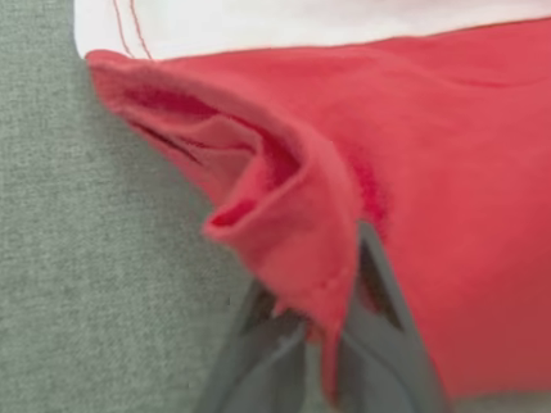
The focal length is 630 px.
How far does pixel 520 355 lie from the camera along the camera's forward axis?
0.136 metres

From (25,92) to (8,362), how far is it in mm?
87

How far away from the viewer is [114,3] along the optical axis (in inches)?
7.61

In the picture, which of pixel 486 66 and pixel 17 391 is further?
pixel 486 66

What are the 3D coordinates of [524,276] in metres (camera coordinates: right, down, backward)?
(0.055, 0.016, -0.132)

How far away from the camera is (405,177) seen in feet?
0.453

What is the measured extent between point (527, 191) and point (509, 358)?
0.039m

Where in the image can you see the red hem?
(293, 244)

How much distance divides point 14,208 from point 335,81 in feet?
0.299

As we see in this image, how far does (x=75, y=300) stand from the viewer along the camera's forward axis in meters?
0.148

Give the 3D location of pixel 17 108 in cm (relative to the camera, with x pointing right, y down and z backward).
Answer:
(-7.5, -2.9, -18.4)

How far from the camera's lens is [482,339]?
12.9 cm

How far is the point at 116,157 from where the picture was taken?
0.578 feet

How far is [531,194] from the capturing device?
139mm

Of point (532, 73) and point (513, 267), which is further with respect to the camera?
point (532, 73)

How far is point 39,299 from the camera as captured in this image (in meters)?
0.147

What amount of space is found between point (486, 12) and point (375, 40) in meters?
0.043

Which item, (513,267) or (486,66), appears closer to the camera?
(513,267)
